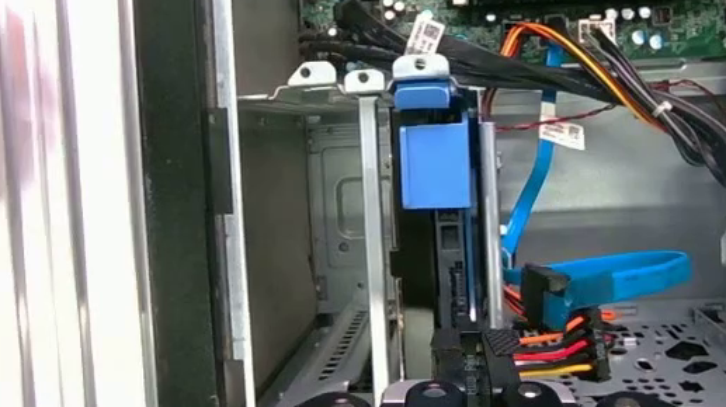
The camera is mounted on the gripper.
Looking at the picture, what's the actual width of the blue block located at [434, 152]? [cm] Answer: approximately 2 cm
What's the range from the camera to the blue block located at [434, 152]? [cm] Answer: approximately 17 cm
